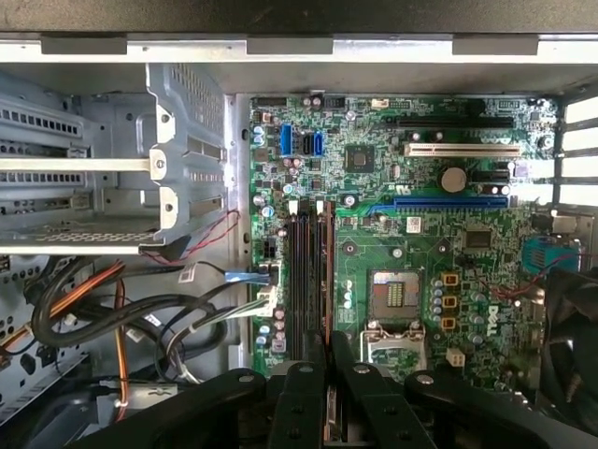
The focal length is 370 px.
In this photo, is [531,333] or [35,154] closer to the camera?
[35,154]

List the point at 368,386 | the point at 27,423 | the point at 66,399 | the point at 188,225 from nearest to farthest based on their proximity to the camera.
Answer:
the point at 368,386 < the point at 188,225 < the point at 27,423 < the point at 66,399

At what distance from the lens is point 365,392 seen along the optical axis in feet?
0.327

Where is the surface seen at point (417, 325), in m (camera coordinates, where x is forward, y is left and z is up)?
(0.307, -0.098, -0.080)

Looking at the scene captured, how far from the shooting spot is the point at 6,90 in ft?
0.746

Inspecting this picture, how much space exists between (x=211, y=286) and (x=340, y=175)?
143mm

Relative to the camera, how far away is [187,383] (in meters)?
0.278

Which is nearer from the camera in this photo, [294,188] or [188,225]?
[188,225]

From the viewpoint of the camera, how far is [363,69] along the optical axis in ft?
0.747

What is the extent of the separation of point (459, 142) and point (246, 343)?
0.240 metres

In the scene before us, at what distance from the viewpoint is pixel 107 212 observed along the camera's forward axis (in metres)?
0.309

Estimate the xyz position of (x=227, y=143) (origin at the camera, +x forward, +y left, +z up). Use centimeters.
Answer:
(30.1, 5.9, 6.9)

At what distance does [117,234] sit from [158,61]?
0.110 meters

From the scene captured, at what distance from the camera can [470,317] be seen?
30.8 centimetres

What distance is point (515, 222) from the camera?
0.299 m

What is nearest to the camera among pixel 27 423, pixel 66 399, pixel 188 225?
pixel 188 225

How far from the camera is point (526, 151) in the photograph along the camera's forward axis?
0.955ft

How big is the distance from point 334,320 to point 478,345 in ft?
0.409

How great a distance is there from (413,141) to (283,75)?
0.377 feet

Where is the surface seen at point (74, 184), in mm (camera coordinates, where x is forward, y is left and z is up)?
(279, 172, 33)

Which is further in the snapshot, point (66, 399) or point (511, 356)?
point (511, 356)

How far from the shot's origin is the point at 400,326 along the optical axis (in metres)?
0.308

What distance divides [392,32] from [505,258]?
238 millimetres
